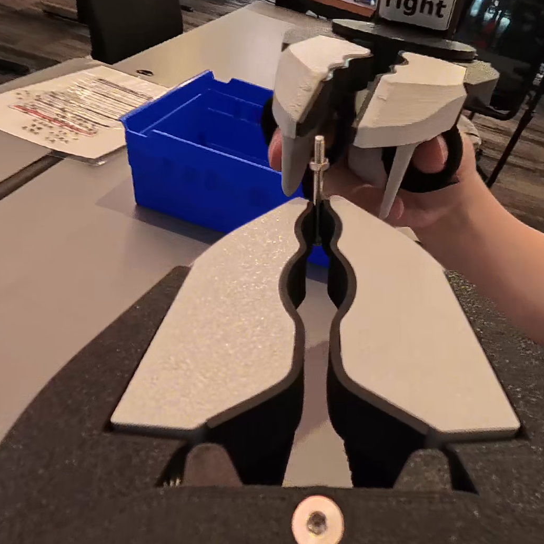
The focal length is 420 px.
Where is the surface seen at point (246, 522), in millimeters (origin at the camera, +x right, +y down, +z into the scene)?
(-2, 28, 54)

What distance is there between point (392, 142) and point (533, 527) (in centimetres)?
9.6

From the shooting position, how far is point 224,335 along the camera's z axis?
0.08 metres

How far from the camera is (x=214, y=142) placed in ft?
2.01

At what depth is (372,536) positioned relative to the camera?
0.167 feet

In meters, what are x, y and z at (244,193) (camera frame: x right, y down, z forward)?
(-0.025, -0.082, 0.426)

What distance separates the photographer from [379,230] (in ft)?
0.35

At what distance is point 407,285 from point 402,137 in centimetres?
5.3

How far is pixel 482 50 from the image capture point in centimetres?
182.0

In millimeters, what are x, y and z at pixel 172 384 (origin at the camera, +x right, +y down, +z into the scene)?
(-16, 18, 74)

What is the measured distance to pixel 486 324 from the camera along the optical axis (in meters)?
0.08

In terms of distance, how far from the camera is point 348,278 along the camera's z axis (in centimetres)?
9.4

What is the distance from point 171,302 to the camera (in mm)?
90

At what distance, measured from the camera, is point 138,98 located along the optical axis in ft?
2.26
